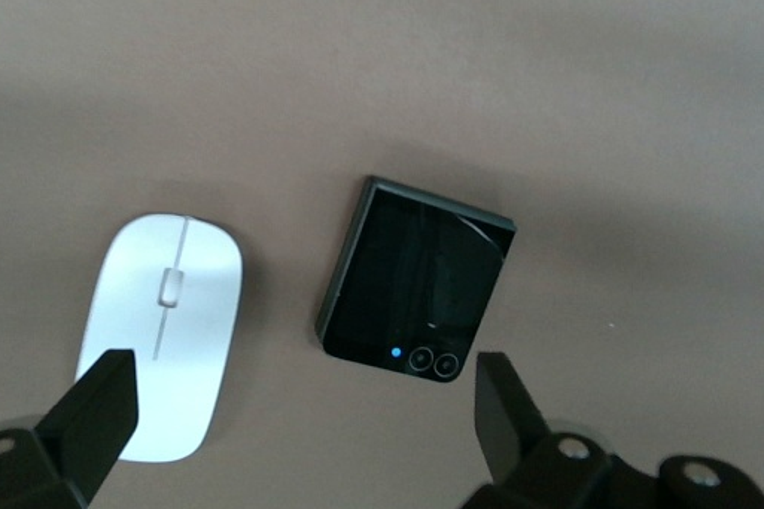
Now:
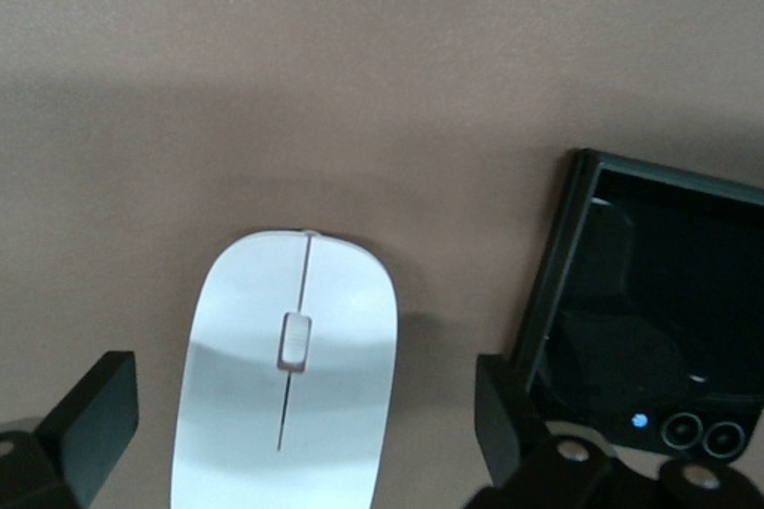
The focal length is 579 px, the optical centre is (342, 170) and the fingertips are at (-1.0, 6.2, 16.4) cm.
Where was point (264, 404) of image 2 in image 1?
[146, 328]
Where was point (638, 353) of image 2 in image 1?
[396, 308]
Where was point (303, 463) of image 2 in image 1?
[171, 368]
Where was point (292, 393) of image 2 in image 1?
[167, 321]
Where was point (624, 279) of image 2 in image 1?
[390, 260]
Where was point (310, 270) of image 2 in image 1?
[185, 242]
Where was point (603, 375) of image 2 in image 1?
[375, 321]
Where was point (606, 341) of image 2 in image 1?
[377, 299]
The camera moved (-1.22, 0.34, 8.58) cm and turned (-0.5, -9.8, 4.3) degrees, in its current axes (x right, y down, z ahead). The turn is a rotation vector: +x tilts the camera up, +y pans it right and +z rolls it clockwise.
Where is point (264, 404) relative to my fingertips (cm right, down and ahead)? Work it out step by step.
Match in image 1: (146, 328)
Lens distortion: small
Corrected for the turn = (146, 328) rotated by (0.5, 9.8, -4.3) degrees = (263, 326)
Shift in y = 326 - 404 = -78 px
Pixels from centre = 326 - 170 = 156 px
Depth = (focal length × move down - pixels from centre × move ahead) / shift = (579 × 0.34 - 156 × 8.58) / (-78) = (196.86 - 1338.48) / (-78) = -1141.62 / (-78) = 14.6 cm
Right of the camera = (x - centre x) × depth / focal length = (264 - 342) × 14.6 / 579 = -2.0 cm
Down from the camera = (y - centre y) × depth / focal length = (404 - 170) × 14.6 / 579 = 5.9 cm
Offset = (right, down, depth) - fingertips = (-2.0, 5.9, 14.6) - (-1.0, 6.2, 16.4) = (-1.0, -0.3, -1.8) cm
Would closing now pinch that exact spot? yes
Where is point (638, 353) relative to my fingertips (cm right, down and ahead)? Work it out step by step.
Match in image 1: (396, 308)
Lens distortion: small
Corrected for the turn = (396, 308) rotated by (0.5, 9.8, -4.3) degrees = (509, 299)
Shift in x = 509 - 638 = -129 px
Pixels from centre = 509 - 342 = 167 px
Depth = (focal length × move right - pixels from centre × move ahead) / shift = (579 × (-1.22) - 167 × 8.58) / (-129) = (-706.38 - 1432.86) / (-129) = -2139.24 / (-129) = 16.6 cm
Right of the camera = (x - centre x) × depth / focal length = (638 - 342) × 16.6 / 579 = 8.5 cm
Down from the camera = (y - centre y) × depth / focal length = (353 - 170) × 16.6 / 579 = 5.2 cm
Offset = (right, down, depth) - fingertips = (8.5, 5.2, 16.6) - (-1.0, 6.2, 16.4) = (9.5, -1.0, 0.2) cm
Would closing now pinch that exact spot? no
